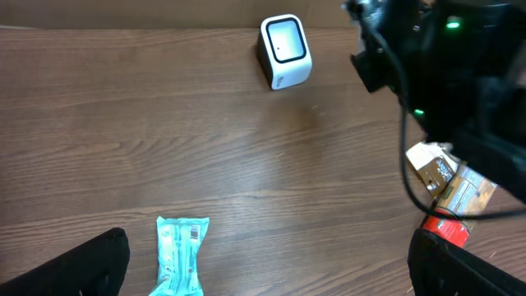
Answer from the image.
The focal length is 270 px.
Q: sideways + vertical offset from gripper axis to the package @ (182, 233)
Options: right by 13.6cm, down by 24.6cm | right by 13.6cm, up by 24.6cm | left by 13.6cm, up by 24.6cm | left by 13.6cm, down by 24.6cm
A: left by 13.6cm, down by 24.6cm
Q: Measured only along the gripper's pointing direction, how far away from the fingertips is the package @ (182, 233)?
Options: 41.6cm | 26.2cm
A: 26.2cm
